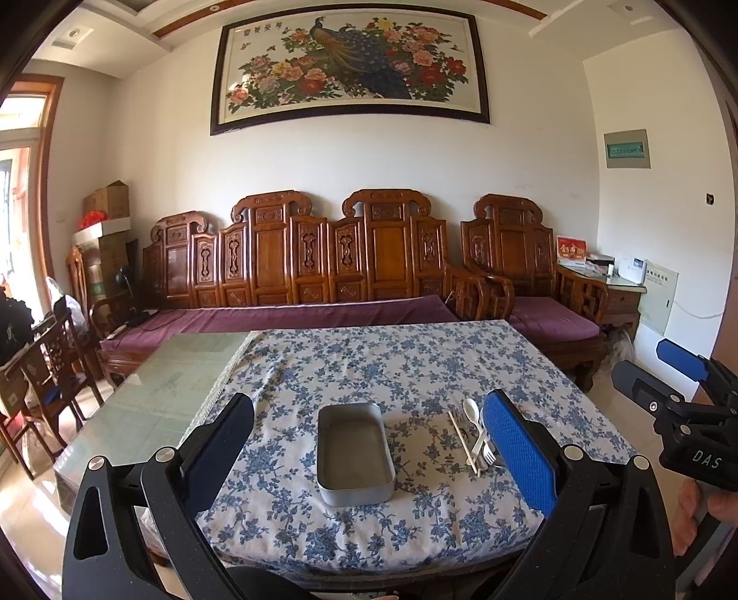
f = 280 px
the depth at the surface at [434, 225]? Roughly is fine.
It's roughly 1.6m from the lens.
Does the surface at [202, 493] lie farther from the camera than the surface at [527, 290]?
nope
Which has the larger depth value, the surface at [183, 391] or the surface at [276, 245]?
The surface at [276, 245], by depth.
